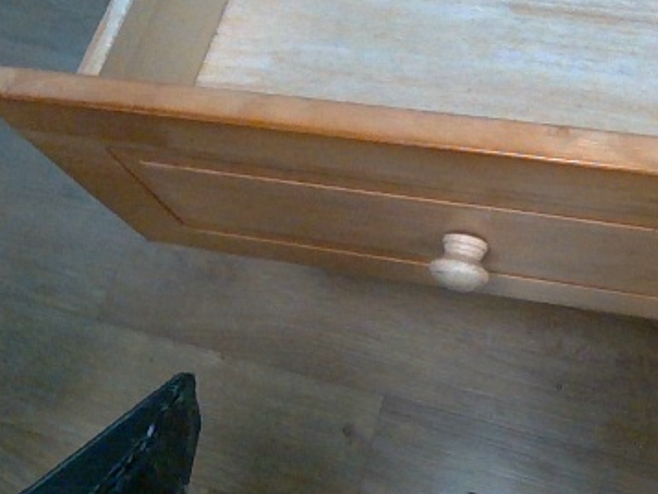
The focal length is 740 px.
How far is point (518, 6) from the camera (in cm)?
38.8
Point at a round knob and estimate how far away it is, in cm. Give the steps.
Position in the image: (461, 262)
Edge pixels: (458, 233), (458, 290)
Size in the image = 290 - 233 = 57 px
True size ~ 2.3 cm
Distance from the camera = focal length * true size / size in the image = 740 * 2.3 / 57 = 29.9 cm
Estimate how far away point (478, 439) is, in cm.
58.8
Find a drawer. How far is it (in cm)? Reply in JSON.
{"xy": [535, 19], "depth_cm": 38.3}
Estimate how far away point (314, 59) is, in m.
0.391
